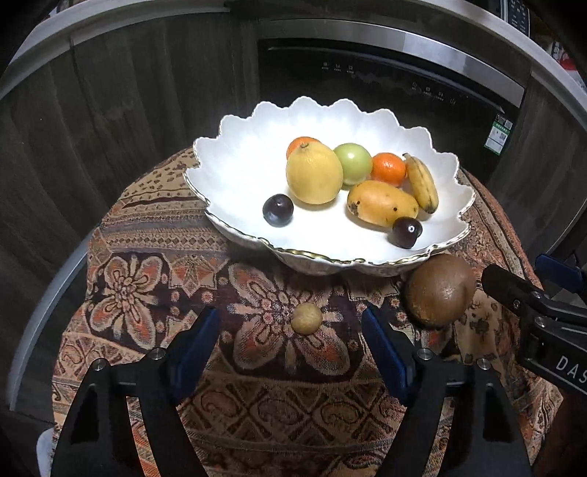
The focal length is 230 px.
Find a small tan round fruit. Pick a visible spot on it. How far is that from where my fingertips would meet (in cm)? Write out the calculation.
Where the fingertips would meet: at (290, 308), depth ≈ 13.1 cm
Small tan round fruit: at (306, 318), depth ≈ 14.7 cm
Forward = object depth - fingertip depth = 14.7 - 13.1 = 1.6 cm
Right of the fingertips ≈ 1.1 cm
Down from the fingertips ≈ 1.2 cm
Distance = √(forward² + right² + down²) = √(1.6² + 1.1² + 1.2²) = 2.3 cm
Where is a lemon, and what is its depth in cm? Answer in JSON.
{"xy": [314, 172], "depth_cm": 18.7}
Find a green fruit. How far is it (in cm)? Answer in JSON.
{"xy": [353, 163], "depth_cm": 21.5}
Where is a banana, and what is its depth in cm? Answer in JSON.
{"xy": [421, 181], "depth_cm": 19.7}
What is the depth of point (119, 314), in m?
0.153
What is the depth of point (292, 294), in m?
0.175
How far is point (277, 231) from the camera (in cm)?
20.7
